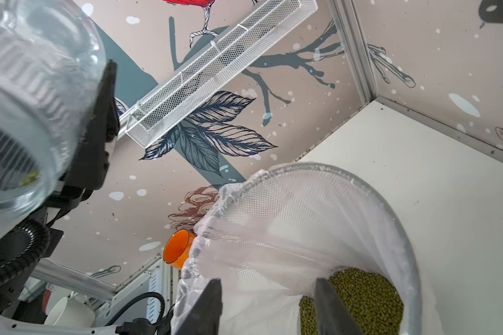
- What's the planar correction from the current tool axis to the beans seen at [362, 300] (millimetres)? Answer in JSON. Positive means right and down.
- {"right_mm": 154, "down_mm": 270}
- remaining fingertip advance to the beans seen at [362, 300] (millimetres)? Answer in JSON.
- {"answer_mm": 176}
